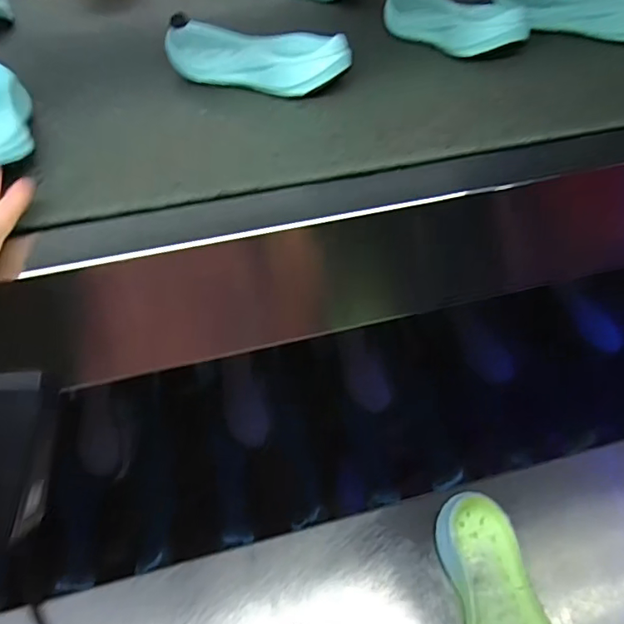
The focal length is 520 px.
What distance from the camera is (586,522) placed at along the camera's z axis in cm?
60.2

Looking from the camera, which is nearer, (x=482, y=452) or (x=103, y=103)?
(x=103, y=103)

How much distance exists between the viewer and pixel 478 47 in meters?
0.497

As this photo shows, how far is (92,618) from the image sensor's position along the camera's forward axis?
534 millimetres

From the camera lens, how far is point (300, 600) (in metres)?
0.536

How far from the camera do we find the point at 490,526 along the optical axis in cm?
56.7

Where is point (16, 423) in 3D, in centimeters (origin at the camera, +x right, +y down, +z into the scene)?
(-12.4, 4.7, 21.4)

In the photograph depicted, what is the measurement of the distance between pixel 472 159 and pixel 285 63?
18.9 cm

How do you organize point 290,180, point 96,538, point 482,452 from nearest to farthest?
1. point 290,180
2. point 96,538
3. point 482,452

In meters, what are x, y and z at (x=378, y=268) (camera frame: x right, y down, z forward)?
(0.083, -0.055, 0.652)

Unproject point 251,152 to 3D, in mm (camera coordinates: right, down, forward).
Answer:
(-44, -117, 375)

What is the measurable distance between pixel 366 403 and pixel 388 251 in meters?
0.237

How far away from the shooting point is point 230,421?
0.713 m

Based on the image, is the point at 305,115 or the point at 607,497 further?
the point at 607,497

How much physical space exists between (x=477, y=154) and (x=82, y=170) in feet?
0.920

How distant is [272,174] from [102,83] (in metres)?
0.248

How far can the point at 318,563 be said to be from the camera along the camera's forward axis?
1.860 ft

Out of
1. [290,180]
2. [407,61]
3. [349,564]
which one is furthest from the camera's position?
[349,564]

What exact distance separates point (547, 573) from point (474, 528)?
9.2cm

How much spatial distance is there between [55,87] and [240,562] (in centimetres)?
52.0

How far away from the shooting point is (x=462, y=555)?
0.540 m

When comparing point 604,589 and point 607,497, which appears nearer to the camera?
point 604,589

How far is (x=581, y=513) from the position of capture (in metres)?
0.609
